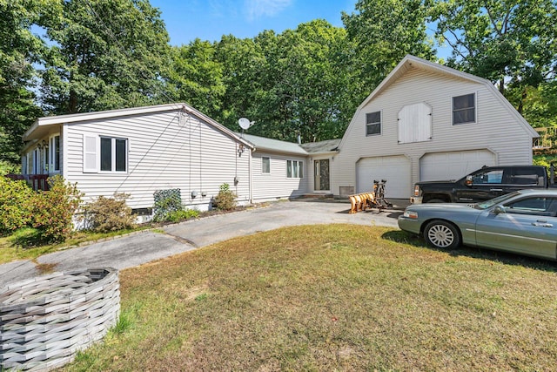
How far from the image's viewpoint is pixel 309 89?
23719mm

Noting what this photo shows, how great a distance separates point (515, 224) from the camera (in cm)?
424

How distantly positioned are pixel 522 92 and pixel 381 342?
23.0 meters

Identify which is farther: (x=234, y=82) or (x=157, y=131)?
(x=234, y=82)

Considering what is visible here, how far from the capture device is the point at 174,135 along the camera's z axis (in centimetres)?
998

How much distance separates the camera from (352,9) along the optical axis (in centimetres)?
1914

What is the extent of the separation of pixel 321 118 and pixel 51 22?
21.6 meters

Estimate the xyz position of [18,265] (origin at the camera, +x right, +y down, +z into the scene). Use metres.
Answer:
(-5.49, 1.67, 5.00)

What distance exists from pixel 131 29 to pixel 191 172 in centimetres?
1732

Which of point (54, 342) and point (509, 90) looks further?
point (509, 90)

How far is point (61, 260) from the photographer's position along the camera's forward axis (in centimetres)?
519

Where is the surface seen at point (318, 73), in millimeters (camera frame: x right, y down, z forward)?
(3962, -10992, 23141)

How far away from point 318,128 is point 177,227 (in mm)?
20210

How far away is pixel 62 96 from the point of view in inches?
711

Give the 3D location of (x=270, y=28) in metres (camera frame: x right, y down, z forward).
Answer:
(-0.95, -18.04, 27.06)

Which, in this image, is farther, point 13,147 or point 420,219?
point 13,147

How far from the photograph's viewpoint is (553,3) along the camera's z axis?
548 inches

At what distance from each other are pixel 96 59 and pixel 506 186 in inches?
1003

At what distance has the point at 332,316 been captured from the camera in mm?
2711

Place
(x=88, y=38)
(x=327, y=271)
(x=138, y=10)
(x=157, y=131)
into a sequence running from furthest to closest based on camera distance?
(x=138, y=10) → (x=88, y=38) → (x=157, y=131) → (x=327, y=271)

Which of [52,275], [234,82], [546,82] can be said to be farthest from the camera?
[234,82]

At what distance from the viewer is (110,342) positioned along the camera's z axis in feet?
7.97

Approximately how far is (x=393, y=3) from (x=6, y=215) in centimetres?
2398
